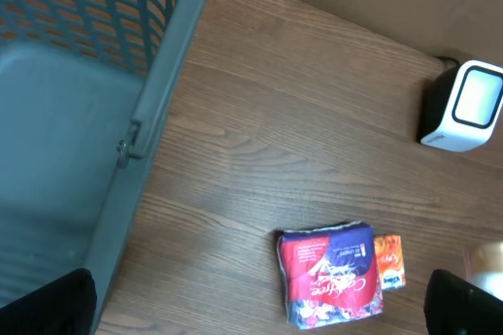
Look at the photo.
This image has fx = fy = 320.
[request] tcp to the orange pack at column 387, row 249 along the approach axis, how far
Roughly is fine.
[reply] The remaining forward travel before the fingers are even with the orange pack at column 387, row 249 is 29 centimetres.
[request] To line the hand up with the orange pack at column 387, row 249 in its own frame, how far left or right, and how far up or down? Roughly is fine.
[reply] The alignment correction needed for the orange pack at column 387, row 249 in the end effector's frame is 19 centimetres to the right and 22 centimetres down.
